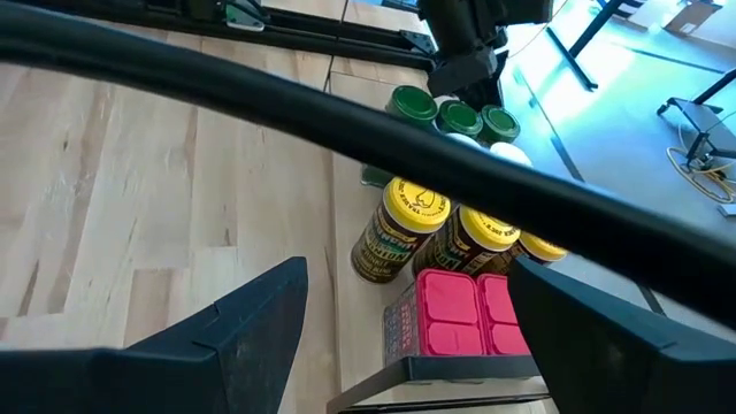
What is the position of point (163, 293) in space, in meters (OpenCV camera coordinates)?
(-0.186, 0.074, 0.326)

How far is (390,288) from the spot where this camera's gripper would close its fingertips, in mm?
244

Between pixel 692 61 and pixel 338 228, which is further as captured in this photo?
pixel 692 61

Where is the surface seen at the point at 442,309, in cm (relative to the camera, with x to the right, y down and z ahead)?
(4.6, 6.9, 25.8)

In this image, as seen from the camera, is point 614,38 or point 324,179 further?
point 614,38

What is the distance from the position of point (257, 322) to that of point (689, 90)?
422.0cm

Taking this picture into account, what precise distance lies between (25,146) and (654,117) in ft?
11.176

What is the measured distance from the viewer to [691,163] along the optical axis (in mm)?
2441

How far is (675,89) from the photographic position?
10.159 feet

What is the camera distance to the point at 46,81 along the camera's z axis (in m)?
0.410

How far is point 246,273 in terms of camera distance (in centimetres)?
35.9

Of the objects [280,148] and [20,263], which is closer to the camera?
[20,263]

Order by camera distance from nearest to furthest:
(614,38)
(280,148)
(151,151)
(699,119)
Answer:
(151,151)
(280,148)
(699,119)
(614,38)

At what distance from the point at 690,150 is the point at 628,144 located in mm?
521

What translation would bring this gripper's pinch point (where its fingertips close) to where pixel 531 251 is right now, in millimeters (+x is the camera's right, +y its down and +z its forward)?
(113, 14, 184)

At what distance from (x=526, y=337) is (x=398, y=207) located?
0.176 m

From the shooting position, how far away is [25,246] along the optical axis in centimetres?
31.3

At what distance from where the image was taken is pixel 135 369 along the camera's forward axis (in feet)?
0.134

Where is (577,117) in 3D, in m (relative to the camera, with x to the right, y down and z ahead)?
(1.305, -0.590, 2.391)

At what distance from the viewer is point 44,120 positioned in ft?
1.254

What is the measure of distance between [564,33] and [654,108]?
0.920m

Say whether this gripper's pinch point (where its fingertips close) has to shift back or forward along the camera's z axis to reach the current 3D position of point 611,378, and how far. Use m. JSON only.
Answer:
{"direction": "back", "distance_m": 0.043}

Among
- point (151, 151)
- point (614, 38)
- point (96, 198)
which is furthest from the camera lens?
point (614, 38)

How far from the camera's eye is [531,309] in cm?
9.2

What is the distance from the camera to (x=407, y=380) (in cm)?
17.3

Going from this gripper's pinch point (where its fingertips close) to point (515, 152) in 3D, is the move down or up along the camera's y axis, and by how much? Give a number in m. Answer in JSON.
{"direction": "up", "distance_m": 0.070}

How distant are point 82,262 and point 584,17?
4073mm
